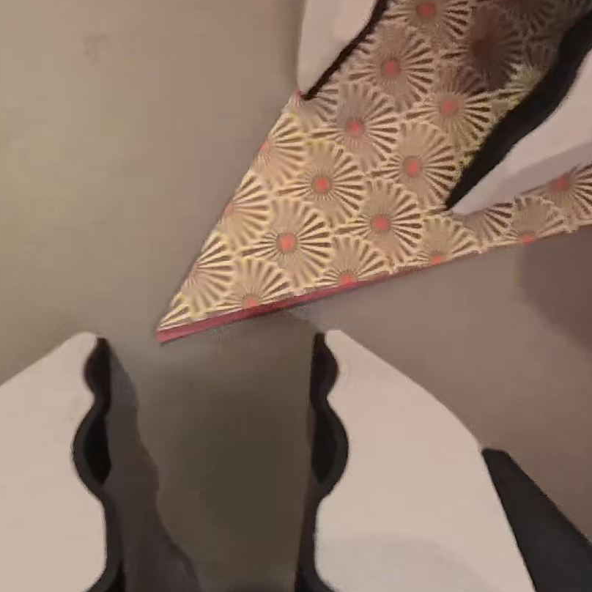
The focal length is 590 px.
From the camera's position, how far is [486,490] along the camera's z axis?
85 mm

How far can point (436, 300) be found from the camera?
16.2cm

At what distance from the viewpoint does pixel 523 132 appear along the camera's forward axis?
0.464 feet

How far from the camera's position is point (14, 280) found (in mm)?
139

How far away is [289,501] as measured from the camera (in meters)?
0.14

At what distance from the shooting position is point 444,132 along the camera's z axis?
170 millimetres
